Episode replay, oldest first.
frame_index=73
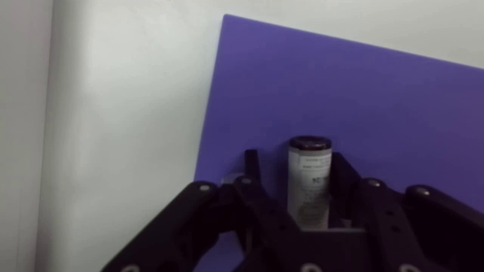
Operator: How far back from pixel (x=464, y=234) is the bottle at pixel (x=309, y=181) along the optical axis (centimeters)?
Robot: About 6 centimeters.
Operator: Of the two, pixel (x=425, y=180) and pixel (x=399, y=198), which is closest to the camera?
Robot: Pixel (x=399, y=198).
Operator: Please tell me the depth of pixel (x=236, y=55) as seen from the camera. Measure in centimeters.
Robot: About 16 centimeters.
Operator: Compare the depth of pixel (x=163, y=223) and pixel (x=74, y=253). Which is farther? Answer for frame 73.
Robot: Pixel (x=74, y=253).
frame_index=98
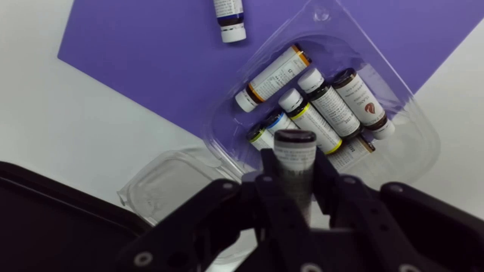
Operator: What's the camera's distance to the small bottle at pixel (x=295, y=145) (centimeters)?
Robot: About 15 centimeters.
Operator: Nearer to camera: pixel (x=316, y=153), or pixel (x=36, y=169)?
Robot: Pixel (x=316, y=153).
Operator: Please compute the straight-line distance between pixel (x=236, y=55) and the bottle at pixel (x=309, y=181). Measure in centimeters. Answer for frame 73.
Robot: About 8 centimeters.
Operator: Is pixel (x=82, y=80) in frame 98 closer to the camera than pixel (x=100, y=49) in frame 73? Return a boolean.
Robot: False
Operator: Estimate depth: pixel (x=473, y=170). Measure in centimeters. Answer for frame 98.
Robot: About 31 centimeters.
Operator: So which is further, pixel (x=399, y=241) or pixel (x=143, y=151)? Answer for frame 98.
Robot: Pixel (x=143, y=151).
